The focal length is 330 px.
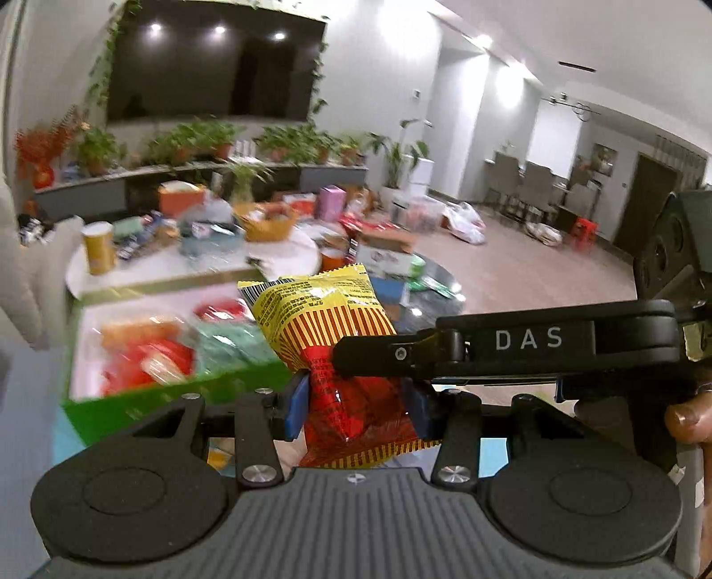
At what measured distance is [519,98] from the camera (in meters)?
3.933

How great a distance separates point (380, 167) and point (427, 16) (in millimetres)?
1834

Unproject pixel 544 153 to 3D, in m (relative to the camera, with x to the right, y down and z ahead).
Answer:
(3.051, -2.334, 4.395)

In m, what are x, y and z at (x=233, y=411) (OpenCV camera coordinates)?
(-0.035, 0.033, 0.089)

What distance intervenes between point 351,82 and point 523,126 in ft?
10.869

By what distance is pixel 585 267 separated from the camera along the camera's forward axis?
3165mm

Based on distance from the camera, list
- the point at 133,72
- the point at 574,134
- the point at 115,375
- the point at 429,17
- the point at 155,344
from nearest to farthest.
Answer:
the point at 115,375, the point at 155,344, the point at 133,72, the point at 429,17, the point at 574,134

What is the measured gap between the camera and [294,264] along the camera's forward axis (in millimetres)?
901

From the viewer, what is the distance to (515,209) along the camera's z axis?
4.228 m

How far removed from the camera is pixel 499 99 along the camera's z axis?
12.155ft

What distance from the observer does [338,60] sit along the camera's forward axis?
7.581 feet

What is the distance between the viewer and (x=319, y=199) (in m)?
2.557

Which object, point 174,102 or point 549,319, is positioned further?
point 174,102

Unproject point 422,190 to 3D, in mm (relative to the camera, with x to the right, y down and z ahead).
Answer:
(705, -1124, 3319)

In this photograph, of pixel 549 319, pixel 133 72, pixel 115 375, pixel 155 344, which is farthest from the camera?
pixel 133 72

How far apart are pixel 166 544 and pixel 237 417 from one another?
47 mm

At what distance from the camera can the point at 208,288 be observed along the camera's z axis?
1.497 ft

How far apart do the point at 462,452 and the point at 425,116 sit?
386.5 cm

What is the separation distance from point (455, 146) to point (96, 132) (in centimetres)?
394.9

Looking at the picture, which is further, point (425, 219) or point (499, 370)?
point (425, 219)

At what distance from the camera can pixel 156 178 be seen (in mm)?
1841

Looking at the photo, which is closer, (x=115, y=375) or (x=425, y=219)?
(x=115, y=375)

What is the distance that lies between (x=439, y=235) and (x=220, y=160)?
193.3cm
